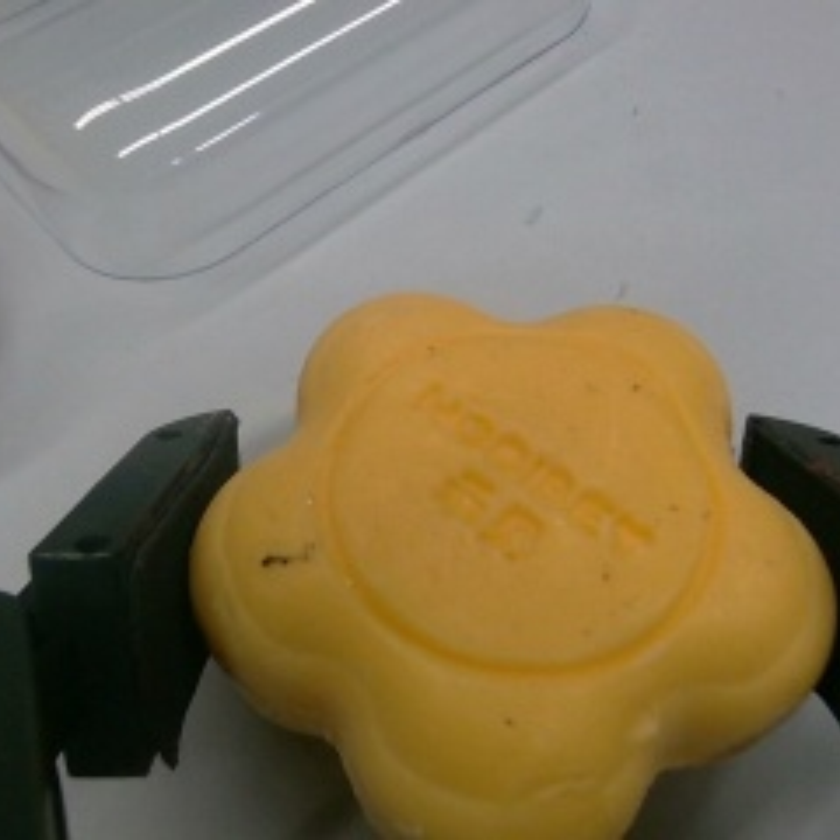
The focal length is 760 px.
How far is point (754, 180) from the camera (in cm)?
14.3
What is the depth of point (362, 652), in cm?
6.0
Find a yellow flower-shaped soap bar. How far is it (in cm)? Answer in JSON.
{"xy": [512, 596], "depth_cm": 6.0}
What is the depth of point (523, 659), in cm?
5.8
